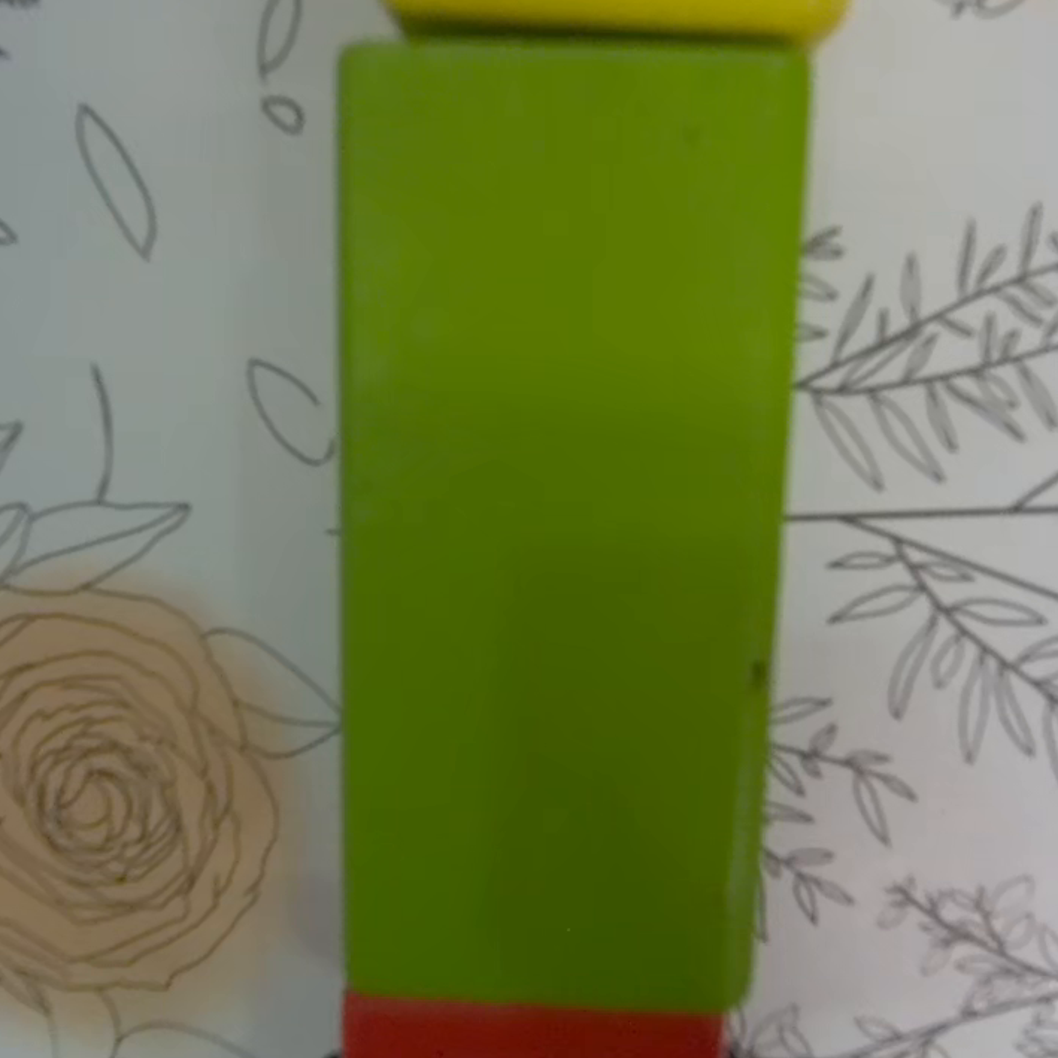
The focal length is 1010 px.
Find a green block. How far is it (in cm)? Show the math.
Pixel: (570, 188)
Edges: (342, 519), (779, 528)
Size in the image = √((779 − 342)² + (528 − 519)²) = 437 px
Actual size ≈ 2.9 cm
Distance from the camera = focal length × actual size / size in the image = 1010 × 2.9 / 437 = 6.7 cm
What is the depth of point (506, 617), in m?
0.07
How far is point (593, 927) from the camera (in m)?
0.07
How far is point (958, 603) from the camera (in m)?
0.10
